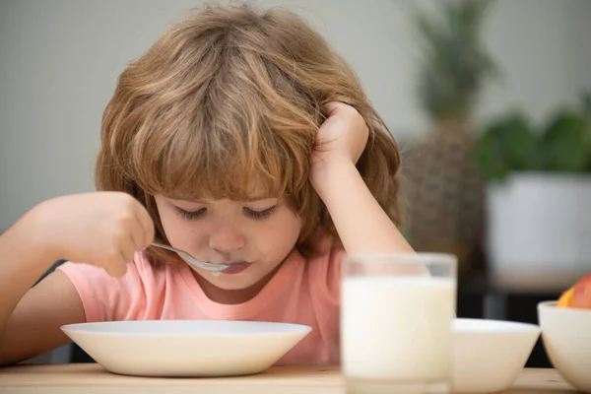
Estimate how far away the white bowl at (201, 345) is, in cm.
136.7
